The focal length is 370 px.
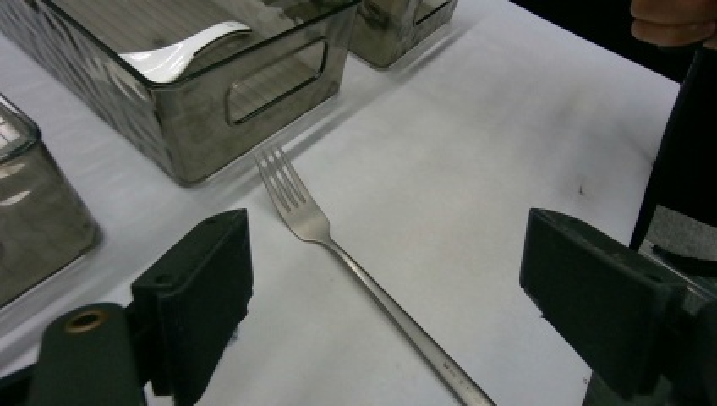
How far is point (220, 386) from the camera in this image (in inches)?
6.55

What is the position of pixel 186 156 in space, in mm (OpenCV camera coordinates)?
(-94, -26, 200)

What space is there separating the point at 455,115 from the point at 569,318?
10.00 inches

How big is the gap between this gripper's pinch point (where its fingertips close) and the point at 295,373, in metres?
0.10

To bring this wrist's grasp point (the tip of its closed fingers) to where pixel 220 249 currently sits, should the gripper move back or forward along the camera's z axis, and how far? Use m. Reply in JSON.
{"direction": "back", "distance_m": 0.035}

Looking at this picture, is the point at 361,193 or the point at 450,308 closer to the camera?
the point at 450,308

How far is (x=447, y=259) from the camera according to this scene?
22.9 centimetres

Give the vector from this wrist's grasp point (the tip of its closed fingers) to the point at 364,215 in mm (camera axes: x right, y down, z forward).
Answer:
(-6, 0, 122)

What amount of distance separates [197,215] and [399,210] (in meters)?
0.12

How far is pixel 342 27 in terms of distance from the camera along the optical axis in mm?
240

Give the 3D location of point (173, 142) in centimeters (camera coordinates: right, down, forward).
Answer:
(-9.6, -3.1, 19.0)

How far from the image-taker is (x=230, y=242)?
0.276 ft

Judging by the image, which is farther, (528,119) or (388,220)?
(528,119)

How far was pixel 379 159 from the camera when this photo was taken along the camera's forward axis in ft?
0.87

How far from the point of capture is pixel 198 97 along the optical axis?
17.7 centimetres

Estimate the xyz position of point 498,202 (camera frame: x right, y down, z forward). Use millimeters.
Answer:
(101, -1, 266)

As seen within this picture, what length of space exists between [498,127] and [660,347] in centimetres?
27.5

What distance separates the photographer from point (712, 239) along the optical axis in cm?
121.2

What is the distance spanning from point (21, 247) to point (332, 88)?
8.23 inches

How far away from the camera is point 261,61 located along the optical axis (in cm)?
19.8

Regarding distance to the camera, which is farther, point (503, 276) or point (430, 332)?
point (503, 276)

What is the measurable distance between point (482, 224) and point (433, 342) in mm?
93

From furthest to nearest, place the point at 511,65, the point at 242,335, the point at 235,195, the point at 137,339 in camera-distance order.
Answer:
the point at 511,65, the point at 235,195, the point at 242,335, the point at 137,339

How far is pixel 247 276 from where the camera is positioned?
0.308 ft

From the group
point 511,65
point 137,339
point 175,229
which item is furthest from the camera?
point 511,65

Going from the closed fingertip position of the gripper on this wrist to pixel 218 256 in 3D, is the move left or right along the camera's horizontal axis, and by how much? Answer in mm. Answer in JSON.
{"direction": "left", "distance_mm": 39}

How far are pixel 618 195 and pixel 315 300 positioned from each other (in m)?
0.26
